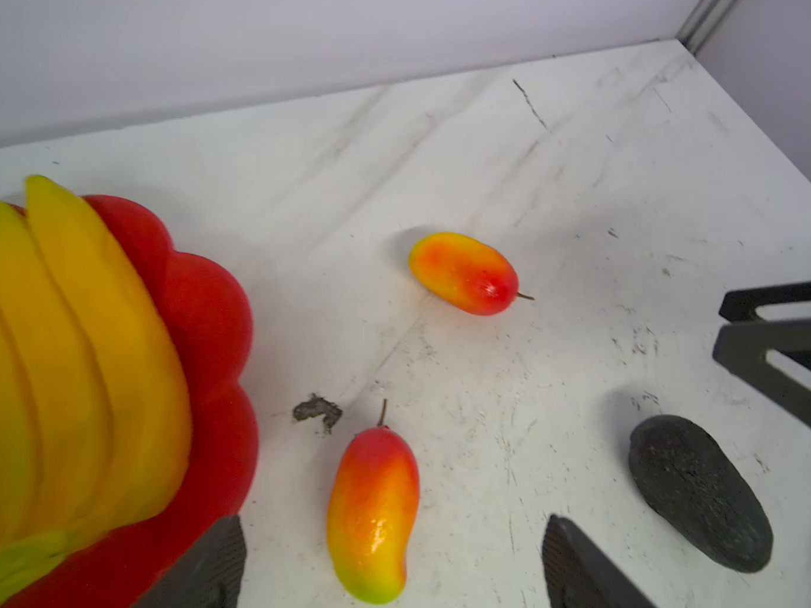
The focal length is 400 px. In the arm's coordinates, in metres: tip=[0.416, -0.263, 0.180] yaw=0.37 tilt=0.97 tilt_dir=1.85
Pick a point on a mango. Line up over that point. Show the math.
Mango: pixel (373, 513)
Where the gripper would land: (363, 548)
Error right in the image: about 0.004 m
Error up in the image: about 0.014 m
Image right, in the arm's axes = (cos(yaw), sin(yaw)) = (cos(0.37), sin(0.37)) = (0.932, 0.362)
Image up, in the arm's axes = (-sin(yaw), cos(yaw)) = (-0.362, 0.932)
Move = error right * image right + error up * image up = 0.004 * (0.932, 0.362) + 0.014 * (-0.362, 0.932) = (-0.001, 0.014) m
Goal = tip + move = (0.416, -0.263) + (-0.001, 0.014) = (0.415, -0.249) m
Length of the move = sqrt((-0.001)^2 + 0.014^2) = 0.014 m
Lined up before moving (within 0.02 m)? 0.014 < 0.02, so yes
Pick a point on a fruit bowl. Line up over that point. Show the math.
Fruit bowl: pixel (208, 310)
Where the gripper would land: (363, 548)
Error right in the image: about -0.097 m
Error up in the image: about 0.120 m
Image right, in the arm's axes = (cos(yaw), sin(yaw)) = (cos(0.37), sin(0.37)) = (0.932, 0.362)
Image up, in the arm's axes = (-sin(yaw), cos(yaw)) = (-0.362, 0.932)
Move = error right * image right + error up * image up = -0.097 * (0.932, 0.362) + 0.120 * (-0.362, 0.932) = (-0.134, 0.077) m
Goal = tip + move = (0.416, -0.263) + (-0.134, 0.077) = (0.282, -0.186) m
Length of the move = sqrt((-0.134)^2 + 0.077^2) = 0.155 m
Lined up before moving (within 0.02 m)? 0.155 >= 0.02, so no
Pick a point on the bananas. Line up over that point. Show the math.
Bananas: pixel (55, 346)
Where the gripper would land: (363, 548)
Error right in the image: about -0.171 m
Error up in the image: about 0.093 m
Image right, in the arm's axes = (cos(yaw), sin(yaw)) = (cos(0.37), sin(0.37)) = (0.932, 0.362)
Image up, in the arm's axes = (-sin(yaw), cos(yaw)) = (-0.362, 0.932)
Move = error right * image right + error up * image up = -0.171 * (0.932, 0.362) + 0.093 * (-0.362, 0.932) = (-0.193, 0.025) m
Goal = tip + move = (0.416, -0.263) + (-0.193, 0.025) = (0.223, -0.238) m
Length of the move = sqrt((-0.193)^2 + 0.025^2) = 0.195 m
Lined up before moving (within 0.02 m)? 0.195 >= 0.02, so no
